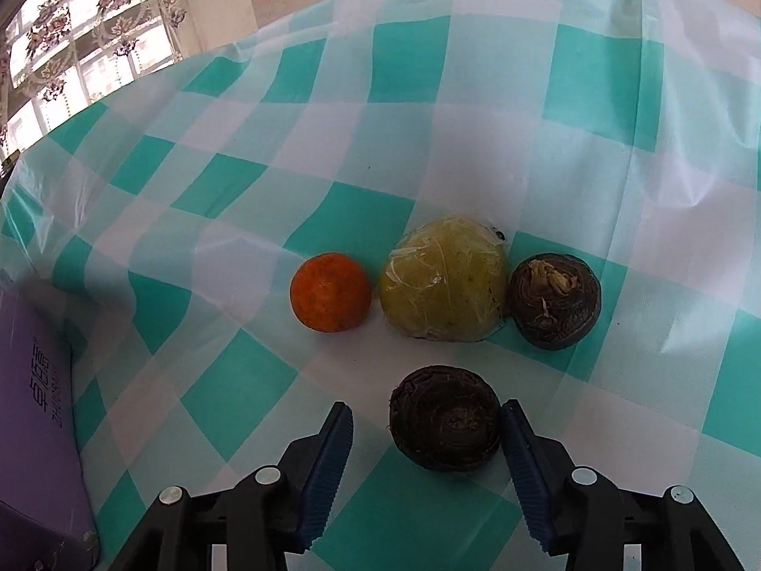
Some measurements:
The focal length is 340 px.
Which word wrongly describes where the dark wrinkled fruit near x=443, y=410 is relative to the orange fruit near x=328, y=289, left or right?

left

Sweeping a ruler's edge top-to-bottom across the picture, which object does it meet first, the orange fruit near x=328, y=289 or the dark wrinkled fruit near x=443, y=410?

the orange fruit

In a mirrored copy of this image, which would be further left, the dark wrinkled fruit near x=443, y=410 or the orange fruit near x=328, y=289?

the dark wrinkled fruit

